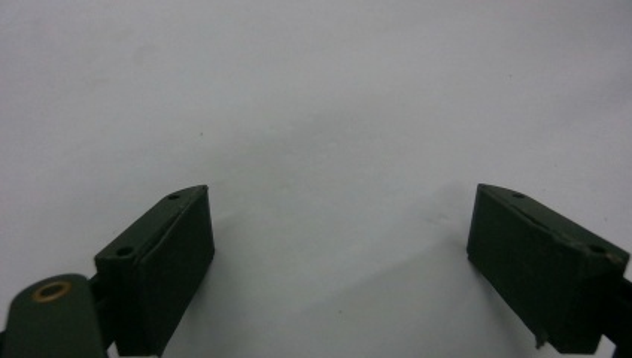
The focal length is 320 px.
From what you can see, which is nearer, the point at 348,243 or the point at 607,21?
the point at 348,243

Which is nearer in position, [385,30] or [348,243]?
[348,243]

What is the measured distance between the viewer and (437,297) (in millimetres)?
112

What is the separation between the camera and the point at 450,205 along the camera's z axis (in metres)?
0.13

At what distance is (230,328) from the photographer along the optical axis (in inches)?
4.18

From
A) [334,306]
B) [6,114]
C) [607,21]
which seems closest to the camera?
[334,306]

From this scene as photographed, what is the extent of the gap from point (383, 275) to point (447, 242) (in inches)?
1.10

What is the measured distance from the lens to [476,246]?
0.10 meters

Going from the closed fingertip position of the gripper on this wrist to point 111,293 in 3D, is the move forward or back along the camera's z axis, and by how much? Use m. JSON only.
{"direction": "back", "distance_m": 0.051}

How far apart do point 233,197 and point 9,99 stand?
0.11m

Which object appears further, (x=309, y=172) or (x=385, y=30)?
(x=385, y=30)

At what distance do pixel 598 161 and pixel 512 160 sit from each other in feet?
0.12

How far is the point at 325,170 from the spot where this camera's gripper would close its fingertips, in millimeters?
22

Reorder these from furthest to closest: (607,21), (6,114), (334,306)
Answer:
1. (607,21)
2. (6,114)
3. (334,306)

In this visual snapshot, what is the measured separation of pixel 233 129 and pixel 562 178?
138 mm

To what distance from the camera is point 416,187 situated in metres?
0.13

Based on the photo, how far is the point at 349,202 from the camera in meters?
0.13

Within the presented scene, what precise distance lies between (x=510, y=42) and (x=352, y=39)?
81 millimetres

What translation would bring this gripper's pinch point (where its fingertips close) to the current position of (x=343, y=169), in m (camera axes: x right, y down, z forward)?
(0.002, -0.011, 0.018)

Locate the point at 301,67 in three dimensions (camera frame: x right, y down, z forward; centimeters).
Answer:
(-0.7, -5.2, 15.2)

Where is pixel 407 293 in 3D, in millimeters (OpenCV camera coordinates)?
(32, 40, 113)

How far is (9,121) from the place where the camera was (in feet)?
0.45

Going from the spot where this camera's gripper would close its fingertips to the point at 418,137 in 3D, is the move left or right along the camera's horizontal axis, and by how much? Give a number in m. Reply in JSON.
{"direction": "right", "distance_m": 0.034}

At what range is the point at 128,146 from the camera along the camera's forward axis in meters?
0.13

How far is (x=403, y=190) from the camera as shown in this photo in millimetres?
129

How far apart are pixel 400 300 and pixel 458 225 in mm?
37

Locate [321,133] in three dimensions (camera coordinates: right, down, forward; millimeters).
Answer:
(2, -19, 137)
